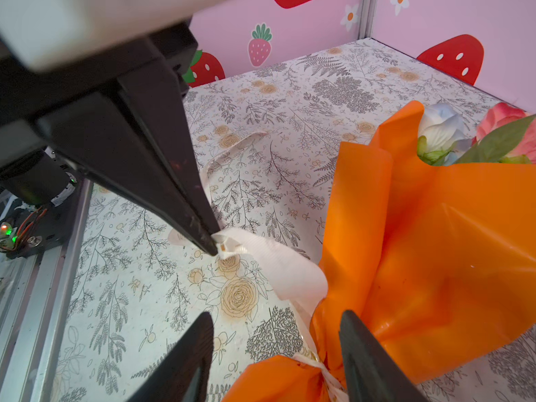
Input: How far does the orange wrapping paper seen at 458,248 sit to either side of the jaws (centimetres)?
Output: right 13.7 centimetres
Input: How much more must the gripper move forward for its fingers to be level with the orange wrapping paper seen at 458,248 (centimetres)?
Output: 7.2 centimetres
